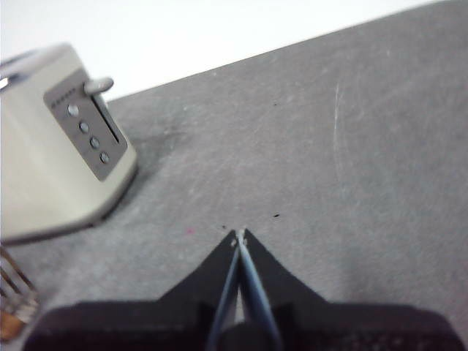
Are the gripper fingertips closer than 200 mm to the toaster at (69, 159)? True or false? false
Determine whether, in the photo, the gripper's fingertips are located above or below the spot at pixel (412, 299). above
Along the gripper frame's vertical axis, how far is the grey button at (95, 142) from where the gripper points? down 30 mm
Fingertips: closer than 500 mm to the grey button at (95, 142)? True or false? true
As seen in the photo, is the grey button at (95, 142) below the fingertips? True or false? false
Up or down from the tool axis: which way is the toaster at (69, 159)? down
